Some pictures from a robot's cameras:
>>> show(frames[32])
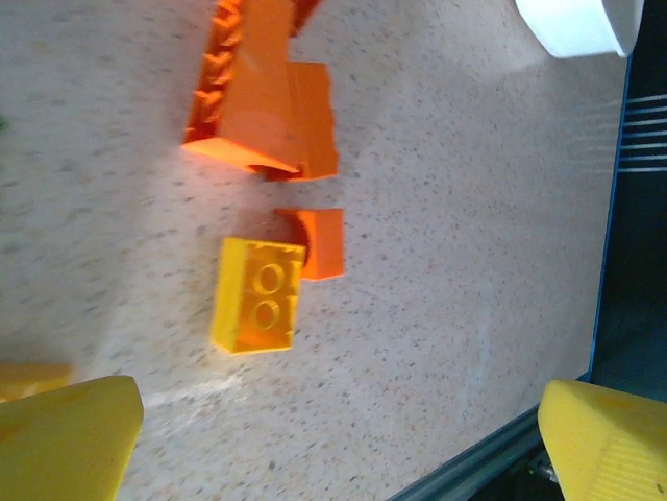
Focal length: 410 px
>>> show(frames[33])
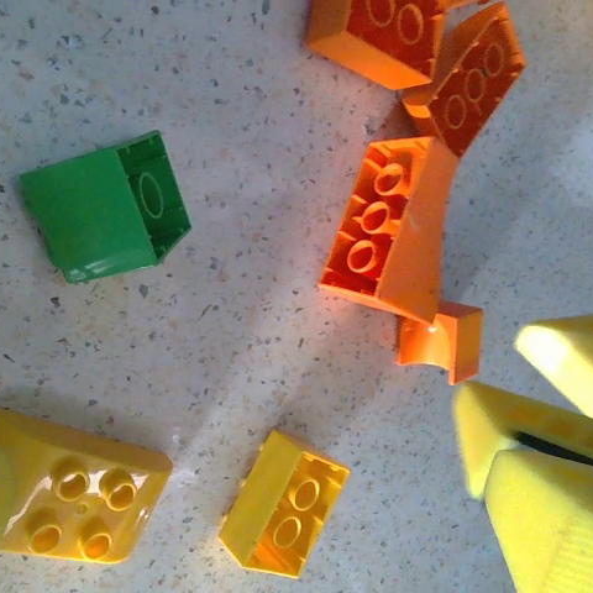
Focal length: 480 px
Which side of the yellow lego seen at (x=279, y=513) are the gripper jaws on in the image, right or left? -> left
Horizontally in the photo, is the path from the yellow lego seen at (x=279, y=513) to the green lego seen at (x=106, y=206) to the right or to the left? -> left
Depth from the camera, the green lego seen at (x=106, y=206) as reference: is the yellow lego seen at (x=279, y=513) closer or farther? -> farther
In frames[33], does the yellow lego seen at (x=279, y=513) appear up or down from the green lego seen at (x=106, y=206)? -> down
